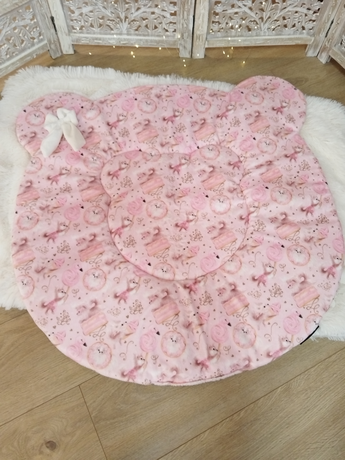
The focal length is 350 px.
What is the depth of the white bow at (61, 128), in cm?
91.6
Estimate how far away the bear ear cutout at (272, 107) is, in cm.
99.8
